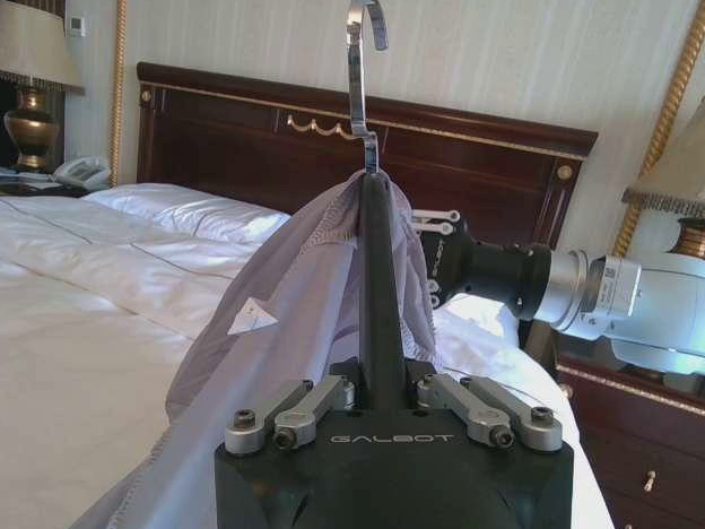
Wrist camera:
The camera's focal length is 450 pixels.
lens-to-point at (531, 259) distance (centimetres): 38.1
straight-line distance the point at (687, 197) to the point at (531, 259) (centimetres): 104.7
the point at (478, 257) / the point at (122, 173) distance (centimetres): 235.8
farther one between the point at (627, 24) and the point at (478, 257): point at (627, 24)
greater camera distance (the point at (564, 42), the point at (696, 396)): point at (564, 42)
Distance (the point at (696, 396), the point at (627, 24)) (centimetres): 115.3
